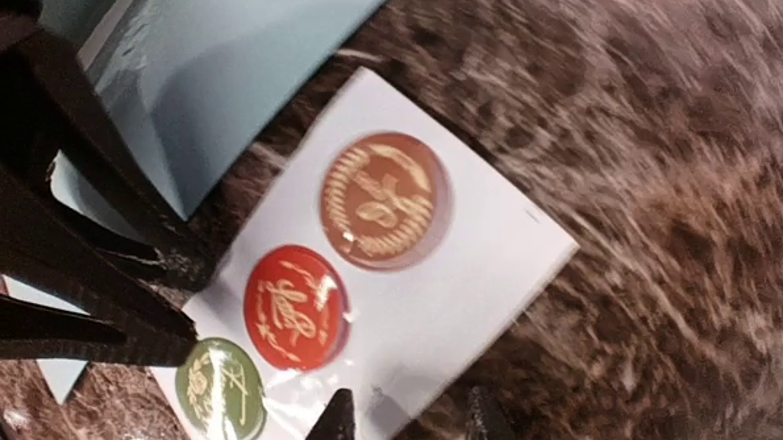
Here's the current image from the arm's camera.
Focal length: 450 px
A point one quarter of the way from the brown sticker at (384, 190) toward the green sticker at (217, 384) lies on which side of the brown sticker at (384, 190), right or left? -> left
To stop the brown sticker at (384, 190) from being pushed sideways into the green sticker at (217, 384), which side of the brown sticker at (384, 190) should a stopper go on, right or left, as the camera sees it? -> left
